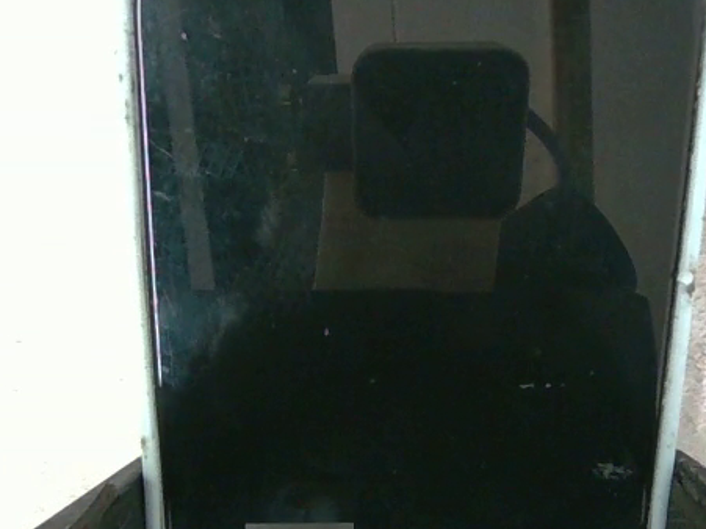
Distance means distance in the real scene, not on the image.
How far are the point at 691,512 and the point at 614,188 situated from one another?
44mm

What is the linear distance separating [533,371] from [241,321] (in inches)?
1.66

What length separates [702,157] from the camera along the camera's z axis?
0.081 metres

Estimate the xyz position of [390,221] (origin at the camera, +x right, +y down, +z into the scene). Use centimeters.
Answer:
(0.5, -0.6, 8.4)

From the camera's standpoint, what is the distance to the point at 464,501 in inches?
3.57

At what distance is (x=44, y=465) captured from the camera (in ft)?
0.346

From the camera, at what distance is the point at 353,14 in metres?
0.080

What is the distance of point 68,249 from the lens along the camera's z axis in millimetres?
97

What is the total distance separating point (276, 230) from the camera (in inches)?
3.36

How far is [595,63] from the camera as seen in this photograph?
0.079 meters

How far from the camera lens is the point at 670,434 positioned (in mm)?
87

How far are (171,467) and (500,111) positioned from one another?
0.227 feet

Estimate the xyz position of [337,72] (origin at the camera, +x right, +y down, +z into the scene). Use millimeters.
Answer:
(-2, -25, 81)

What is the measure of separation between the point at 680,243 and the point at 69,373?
95mm

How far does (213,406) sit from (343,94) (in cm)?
4.8

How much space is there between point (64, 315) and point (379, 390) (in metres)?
0.051

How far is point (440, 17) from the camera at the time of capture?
0.260 feet

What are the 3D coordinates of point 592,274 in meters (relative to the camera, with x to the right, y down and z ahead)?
(0.034, 0.001, 0.084)
